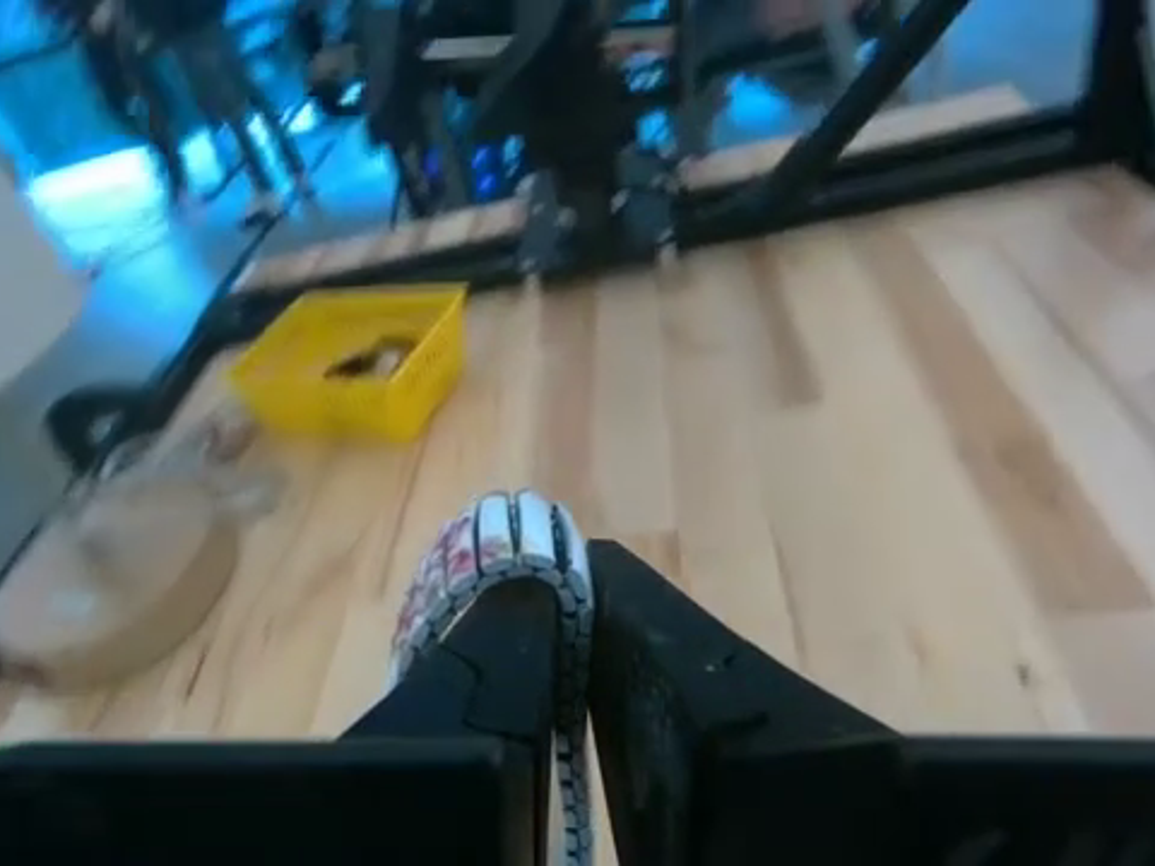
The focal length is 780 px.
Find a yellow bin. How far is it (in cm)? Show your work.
Pixel: (333, 325)
Edge pixels: (237, 363), (463, 363)
Span in the image = 463 - 237 = 226 px
Actual span: about 16.4 cm
Depth = focal length * actual span / span in the image = 780 * 16.4 / 226 = 56.6 cm
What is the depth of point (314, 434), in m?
0.553
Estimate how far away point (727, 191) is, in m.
0.625
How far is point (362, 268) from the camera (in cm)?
74.8
